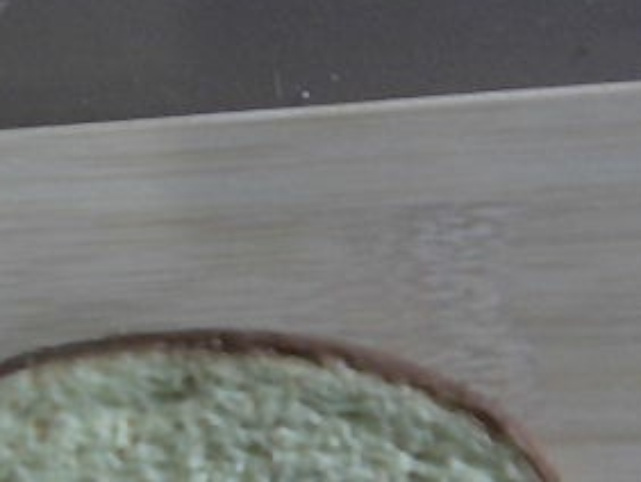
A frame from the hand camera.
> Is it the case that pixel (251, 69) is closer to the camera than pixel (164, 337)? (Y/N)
N
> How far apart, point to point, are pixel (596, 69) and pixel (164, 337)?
Around 8.6 centimeters
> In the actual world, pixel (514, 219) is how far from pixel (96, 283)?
Around 6.8 centimeters
